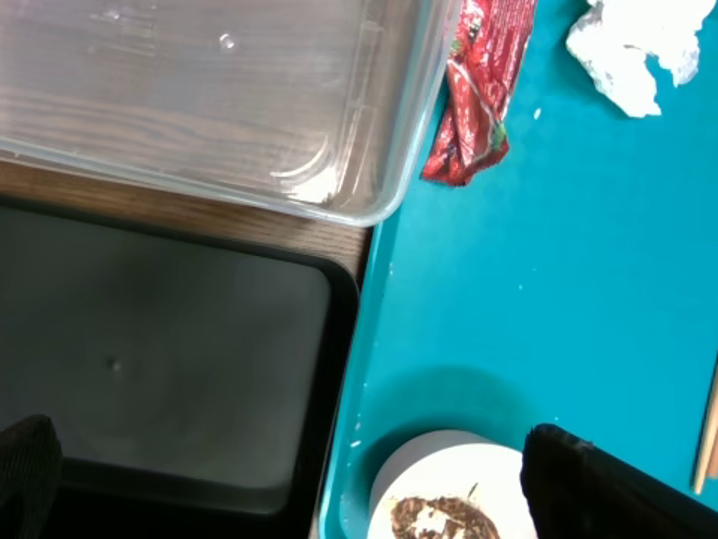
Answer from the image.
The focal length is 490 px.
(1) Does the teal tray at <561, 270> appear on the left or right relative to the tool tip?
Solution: right
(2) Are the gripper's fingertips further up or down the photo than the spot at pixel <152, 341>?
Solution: down
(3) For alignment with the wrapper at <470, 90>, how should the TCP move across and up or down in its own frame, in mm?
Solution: 103 mm right / 43 mm up
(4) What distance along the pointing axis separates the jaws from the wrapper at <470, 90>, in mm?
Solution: roughly 225 mm
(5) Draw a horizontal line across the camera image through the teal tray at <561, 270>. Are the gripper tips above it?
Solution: no
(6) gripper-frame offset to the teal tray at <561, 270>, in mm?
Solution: 174 mm right / 65 mm down / 210 mm forward
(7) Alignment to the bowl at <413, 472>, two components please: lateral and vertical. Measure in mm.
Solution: 72 mm right / 162 mm down
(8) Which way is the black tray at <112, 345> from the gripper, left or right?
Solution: left
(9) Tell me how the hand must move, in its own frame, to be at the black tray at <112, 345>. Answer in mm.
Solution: 112 mm left / 103 mm down / 182 mm forward
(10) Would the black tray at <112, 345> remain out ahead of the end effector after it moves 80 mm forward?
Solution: yes
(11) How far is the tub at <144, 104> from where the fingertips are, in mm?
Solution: roughly 250 mm
